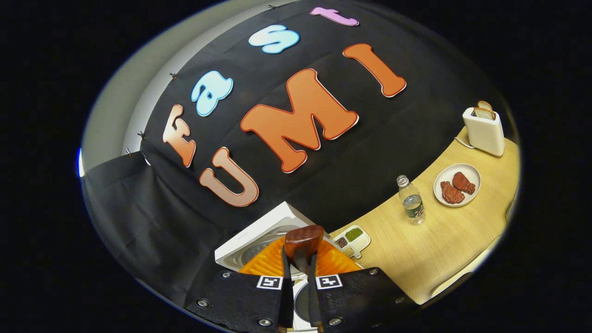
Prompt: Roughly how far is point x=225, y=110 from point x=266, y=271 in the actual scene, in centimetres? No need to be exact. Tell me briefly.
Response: 63 centimetres or so.

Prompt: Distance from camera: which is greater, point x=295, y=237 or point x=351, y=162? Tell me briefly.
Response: Point x=351, y=162, it's more distant.

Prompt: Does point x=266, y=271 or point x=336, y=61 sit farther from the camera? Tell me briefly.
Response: I'd go with point x=336, y=61.

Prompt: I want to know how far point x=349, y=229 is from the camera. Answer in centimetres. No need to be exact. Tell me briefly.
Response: The camera is 57 centimetres from point x=349, y=229.

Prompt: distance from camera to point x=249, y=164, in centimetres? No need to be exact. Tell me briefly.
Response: About 59 centimetres from the camera.

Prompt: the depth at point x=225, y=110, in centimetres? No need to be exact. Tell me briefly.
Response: Around 51 centimetres.

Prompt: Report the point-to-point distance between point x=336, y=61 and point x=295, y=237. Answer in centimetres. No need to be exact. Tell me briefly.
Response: They're about 62 centimetres apart.

